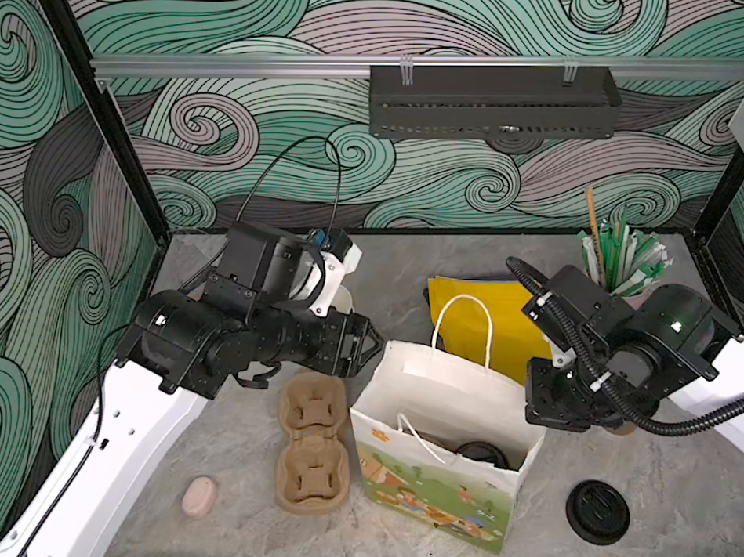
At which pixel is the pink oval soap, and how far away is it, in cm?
(199, 495), 84.0 cm
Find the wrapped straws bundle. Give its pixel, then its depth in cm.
(606, 246), 95.4 cm
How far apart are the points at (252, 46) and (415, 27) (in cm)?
27.5
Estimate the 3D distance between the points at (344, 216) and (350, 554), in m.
0.679
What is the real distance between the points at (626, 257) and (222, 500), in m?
0.750
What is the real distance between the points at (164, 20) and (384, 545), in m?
0.889
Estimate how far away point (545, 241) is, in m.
1.232
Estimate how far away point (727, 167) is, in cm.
113.5
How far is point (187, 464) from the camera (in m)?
0.906
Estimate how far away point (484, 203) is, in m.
1.235
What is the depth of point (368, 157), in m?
1.142
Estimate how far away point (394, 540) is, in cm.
83.2
